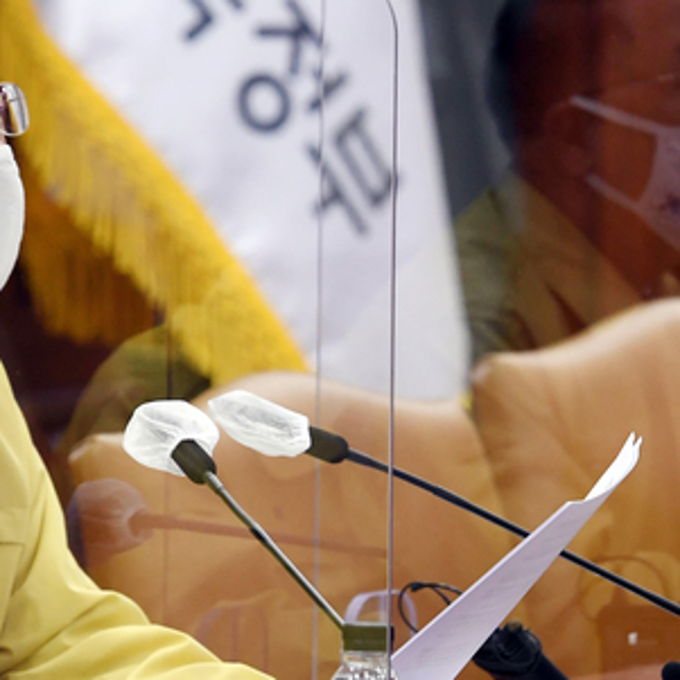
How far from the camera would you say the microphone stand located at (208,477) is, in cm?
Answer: 137 centimeters.
